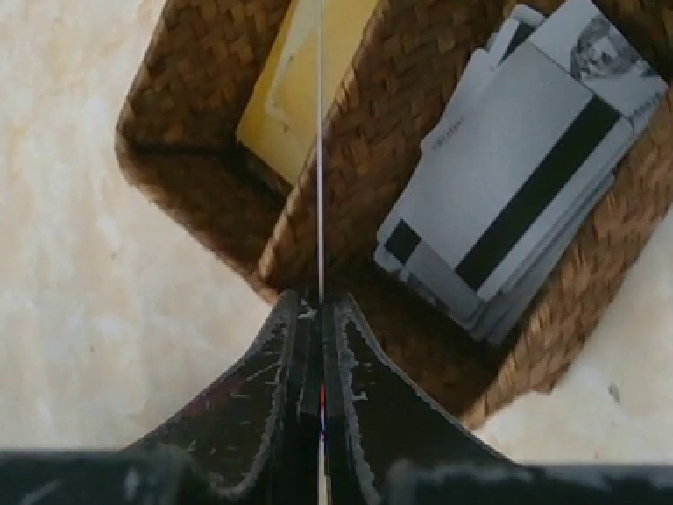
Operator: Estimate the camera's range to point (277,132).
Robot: About 13.8in from the camera.
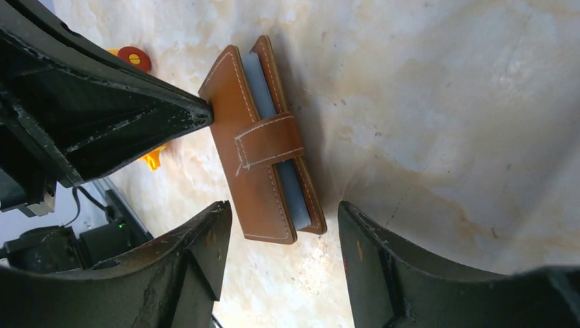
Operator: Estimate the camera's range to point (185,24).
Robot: About 8.4in from the camera.
